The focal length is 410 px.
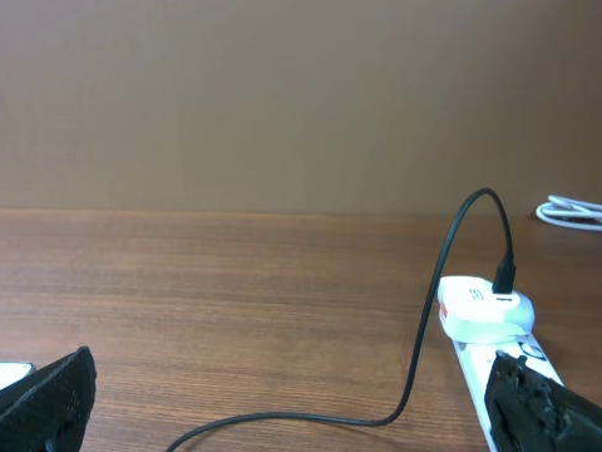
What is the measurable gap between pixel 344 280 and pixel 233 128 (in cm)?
28.4

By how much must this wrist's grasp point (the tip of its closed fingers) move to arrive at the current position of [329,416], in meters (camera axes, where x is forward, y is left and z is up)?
(0.211, -0.023, -0.108)

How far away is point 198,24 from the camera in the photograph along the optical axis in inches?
21.15

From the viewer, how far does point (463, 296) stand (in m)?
0.350

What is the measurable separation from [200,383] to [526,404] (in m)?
0.299

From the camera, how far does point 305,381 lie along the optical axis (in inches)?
13.24

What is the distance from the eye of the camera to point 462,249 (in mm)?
539

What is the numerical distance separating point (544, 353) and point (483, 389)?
0.330 feet

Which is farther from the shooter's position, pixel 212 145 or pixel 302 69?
pixel 212 145

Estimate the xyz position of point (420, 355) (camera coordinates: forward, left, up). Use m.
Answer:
(0.363, -0.106, -0.115)

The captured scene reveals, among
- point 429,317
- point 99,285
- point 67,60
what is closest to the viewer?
point 429,317

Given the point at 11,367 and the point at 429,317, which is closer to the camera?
the point at 11,367

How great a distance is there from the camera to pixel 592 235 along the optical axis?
0.570m

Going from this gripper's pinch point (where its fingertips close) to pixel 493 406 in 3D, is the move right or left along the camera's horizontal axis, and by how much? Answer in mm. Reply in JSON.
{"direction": "right", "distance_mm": 47}

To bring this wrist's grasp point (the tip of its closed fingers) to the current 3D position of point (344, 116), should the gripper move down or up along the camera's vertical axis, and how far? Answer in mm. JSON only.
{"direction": "up", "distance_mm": 191}

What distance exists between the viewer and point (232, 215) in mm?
640

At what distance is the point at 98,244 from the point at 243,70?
313 millimetres

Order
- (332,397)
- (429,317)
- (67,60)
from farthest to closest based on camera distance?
1. (67,60)
2. (429,317)
3. (332,397)

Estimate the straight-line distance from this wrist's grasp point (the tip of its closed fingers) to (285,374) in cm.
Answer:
26.5

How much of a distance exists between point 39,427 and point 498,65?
24.11 inches

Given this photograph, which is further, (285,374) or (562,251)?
(562,251)

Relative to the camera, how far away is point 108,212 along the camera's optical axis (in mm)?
655

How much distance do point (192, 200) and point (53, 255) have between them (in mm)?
212

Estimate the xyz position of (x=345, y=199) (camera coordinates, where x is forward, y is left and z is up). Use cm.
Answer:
(63.7, -6.9, 4.2)

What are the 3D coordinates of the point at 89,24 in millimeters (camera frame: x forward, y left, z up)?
(545, 289, 276)

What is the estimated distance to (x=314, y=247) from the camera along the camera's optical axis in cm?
54.4

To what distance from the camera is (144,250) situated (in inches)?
21.26
